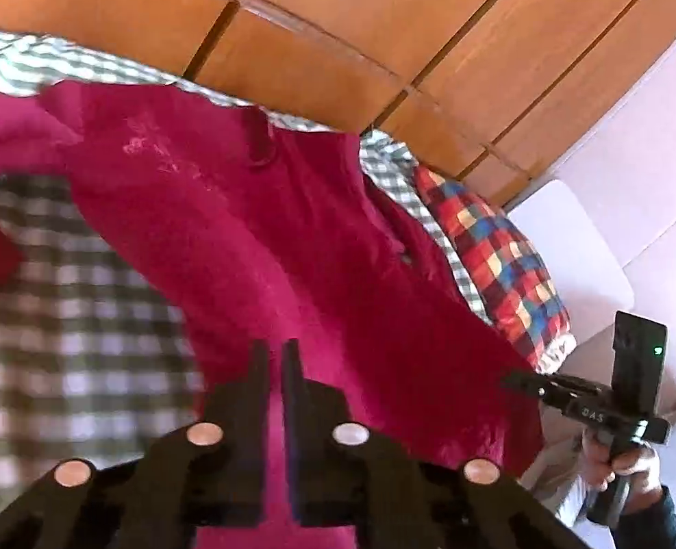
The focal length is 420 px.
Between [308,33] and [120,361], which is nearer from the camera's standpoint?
[120,361]

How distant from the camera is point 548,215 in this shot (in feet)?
4.40

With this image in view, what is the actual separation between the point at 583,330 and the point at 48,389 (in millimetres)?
1473

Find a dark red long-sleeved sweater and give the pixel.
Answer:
(241, 229)

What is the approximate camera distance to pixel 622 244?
117.9cm

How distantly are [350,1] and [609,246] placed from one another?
3.793 feet

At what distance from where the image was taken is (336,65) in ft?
2.16

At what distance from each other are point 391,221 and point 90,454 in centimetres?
49.3

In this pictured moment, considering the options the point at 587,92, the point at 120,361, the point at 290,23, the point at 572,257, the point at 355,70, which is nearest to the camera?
the point at 120,361

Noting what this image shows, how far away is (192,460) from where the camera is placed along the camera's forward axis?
6.9 centimetres

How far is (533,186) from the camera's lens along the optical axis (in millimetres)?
1363

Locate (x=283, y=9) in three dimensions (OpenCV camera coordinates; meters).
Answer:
(-0.067, -0.391, 0.532)

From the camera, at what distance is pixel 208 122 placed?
431mm

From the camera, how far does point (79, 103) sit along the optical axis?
1.009ft

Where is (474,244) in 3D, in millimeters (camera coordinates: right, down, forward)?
(256, -52, 753)

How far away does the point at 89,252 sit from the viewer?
268 mm

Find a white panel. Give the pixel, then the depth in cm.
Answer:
[572,243], 128.2 cm

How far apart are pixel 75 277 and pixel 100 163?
0.333 ft

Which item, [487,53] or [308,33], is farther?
[487,53]
